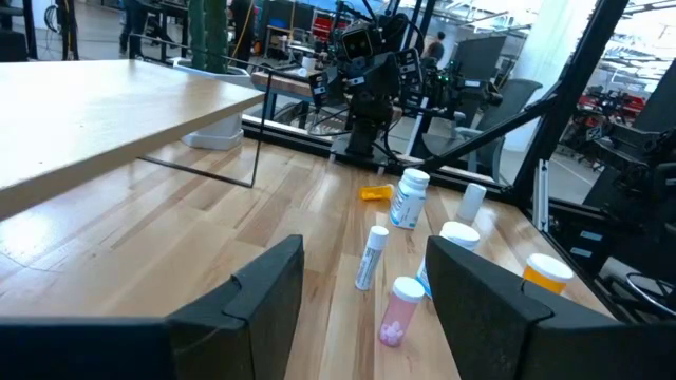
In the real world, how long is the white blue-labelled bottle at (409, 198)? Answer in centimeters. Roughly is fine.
9 cm

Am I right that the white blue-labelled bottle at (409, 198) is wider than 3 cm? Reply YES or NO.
YES

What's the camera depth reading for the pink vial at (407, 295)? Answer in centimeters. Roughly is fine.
28 cm

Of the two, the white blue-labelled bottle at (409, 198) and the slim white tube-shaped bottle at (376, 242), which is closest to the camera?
The slim white tube-shaped bottle

